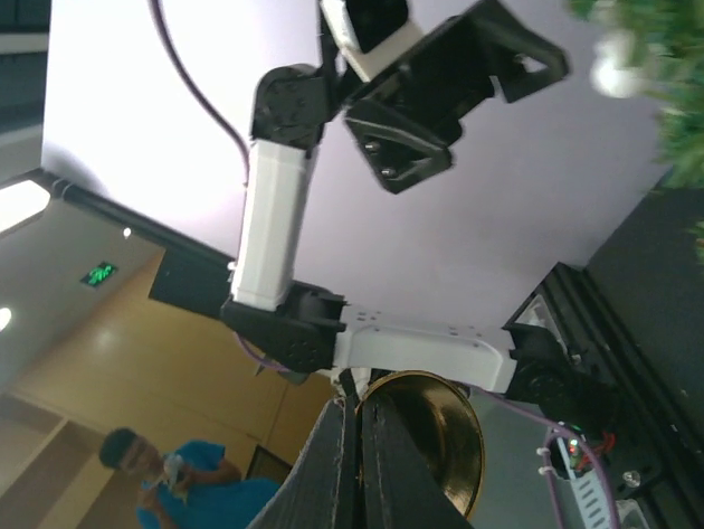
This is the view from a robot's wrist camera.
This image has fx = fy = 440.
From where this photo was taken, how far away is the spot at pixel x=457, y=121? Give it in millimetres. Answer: 309 mm
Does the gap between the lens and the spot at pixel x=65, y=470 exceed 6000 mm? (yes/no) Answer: No
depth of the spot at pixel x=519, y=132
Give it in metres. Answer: 0.673 m
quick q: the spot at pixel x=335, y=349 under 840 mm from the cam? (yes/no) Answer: Yes
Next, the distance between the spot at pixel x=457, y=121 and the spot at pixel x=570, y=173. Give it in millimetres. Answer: 471 mm
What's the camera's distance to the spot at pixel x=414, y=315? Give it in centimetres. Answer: 87.9 cm
